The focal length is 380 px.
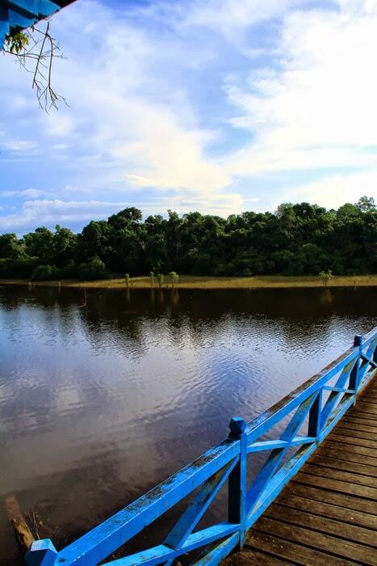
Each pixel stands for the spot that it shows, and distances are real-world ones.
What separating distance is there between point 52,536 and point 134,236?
6047 cm

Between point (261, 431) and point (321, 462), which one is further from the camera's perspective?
point (321, 462)

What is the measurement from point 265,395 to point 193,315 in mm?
18347

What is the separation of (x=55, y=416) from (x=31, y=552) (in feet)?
45.7

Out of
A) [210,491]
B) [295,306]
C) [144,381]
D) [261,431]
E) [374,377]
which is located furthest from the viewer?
[295,306]

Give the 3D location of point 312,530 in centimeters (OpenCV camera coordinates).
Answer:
(111, 220, 337)

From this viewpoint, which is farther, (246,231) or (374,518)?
(246,231)

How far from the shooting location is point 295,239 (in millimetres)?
58344

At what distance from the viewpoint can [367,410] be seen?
613cm

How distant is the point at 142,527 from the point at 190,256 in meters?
60.6

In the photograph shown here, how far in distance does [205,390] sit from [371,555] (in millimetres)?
13250

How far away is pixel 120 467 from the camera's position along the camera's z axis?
10.8 m

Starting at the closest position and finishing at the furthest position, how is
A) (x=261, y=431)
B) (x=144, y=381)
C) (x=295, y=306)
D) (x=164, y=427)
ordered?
(x=261, y=431)
(x=164, y=427)
(x=144, y=381)
(x=295, y=306)

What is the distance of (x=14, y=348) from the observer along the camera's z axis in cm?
2364

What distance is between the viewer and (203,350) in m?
22.1

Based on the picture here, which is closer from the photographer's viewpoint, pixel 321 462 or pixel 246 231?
pixel 321 462

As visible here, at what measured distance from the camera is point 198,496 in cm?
259

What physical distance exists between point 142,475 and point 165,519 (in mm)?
1956

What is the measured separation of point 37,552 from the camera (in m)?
1.54

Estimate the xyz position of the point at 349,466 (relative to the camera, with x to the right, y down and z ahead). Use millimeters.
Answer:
(1878, 2136, 4410)

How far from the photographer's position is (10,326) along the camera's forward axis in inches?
1209

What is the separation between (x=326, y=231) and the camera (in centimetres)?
5625

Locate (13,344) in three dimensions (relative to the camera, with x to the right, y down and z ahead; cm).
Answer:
(-1150, 400, 2489)
